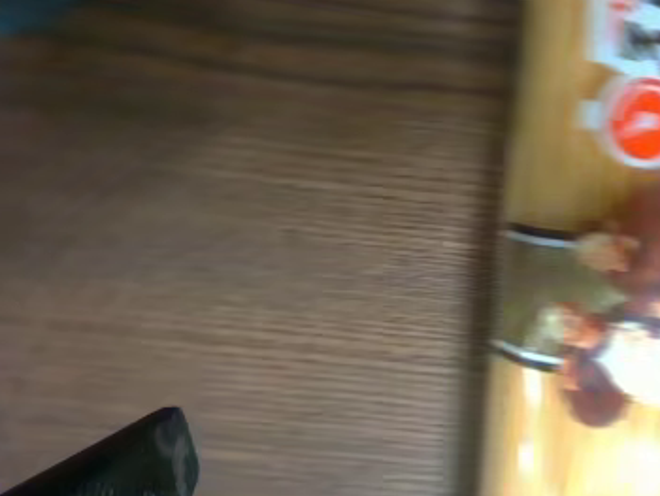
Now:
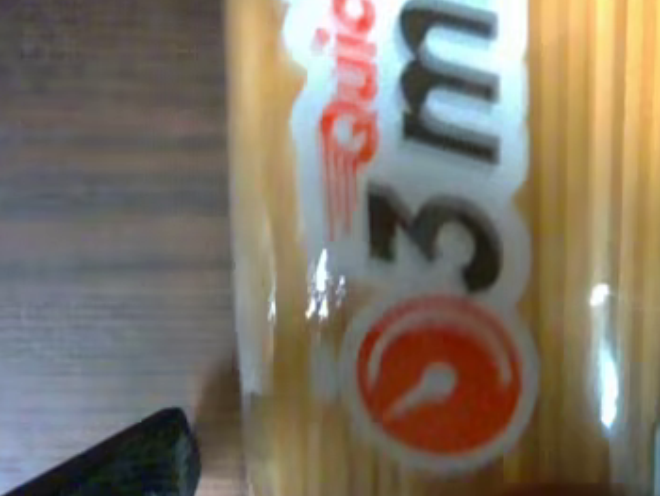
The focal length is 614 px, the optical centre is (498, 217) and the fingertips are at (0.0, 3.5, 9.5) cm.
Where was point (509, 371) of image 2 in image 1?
out of view
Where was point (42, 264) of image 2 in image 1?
[372, 79]
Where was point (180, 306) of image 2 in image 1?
[448, 111]
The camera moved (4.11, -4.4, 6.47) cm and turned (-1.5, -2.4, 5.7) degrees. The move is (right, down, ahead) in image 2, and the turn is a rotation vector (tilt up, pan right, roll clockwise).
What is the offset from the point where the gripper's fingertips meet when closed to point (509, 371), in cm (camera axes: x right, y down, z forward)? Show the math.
Same point in image 1: out of view, so can't triangulate
Depth ≈ 6.3 cm
Right of the camera = (x − centre x) × depth / focal length = (509 − 498) × 6.3 / 614 = 0.1 cm
Down from the camera = (y − centre y) × depth / focal length = (371 − 217) × 6.3 / 614 = 1.6 cm
Offset = (right, down, depth) − fingertips = (0.1, 1.6, 6.3) − (0.0, 3.5, 9.5) = (0.1, -1.9, -3.2) cm
Between the fingers? no
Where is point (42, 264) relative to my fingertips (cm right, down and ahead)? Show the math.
Same point in image 1: (372, 79)
Lens distortion: small
Without the rotation = (372, 79) rotated by (1.5, 2.4, -5.7) degrees = (384, 75)
Disparity in x = 384 − 42 = 342 px
Pixels from centre = 384 − 498 = -114 px
Depth = (focal length × move right − pixels from centre × move ahead) / disparity = (614 × 4.11 − (-114) × 6.47) / 342 = (2523.54 − (-737.58)) / 342 = 3261.12 / 342 = 9.5 cm
Right of the camera = (x − centre x) × depth / focal length = (42 − 498) × 9.5 / 614 = -7.1 cm
Down from the camera = (y − centre y) × depth / focal length = (264 − 217) × 9.5 / 614 = 0.7 cm
Offset = (right, down, depth) − fingertips = (-7.1, 0.7, 9.5) − (0.0, 3.5, 9.5) = (-7.1, -2.8, 0.0) cm
Between the fingers? no
